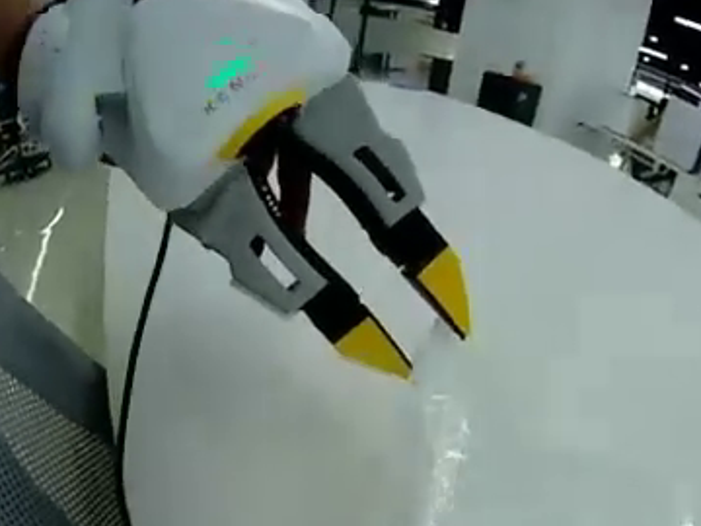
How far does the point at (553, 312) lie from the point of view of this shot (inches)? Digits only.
13

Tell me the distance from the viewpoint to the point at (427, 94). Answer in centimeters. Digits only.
149

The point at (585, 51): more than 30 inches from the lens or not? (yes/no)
yes

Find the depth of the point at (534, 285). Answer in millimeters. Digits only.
355

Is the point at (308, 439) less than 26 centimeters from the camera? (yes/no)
yes

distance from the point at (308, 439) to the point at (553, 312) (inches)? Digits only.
9

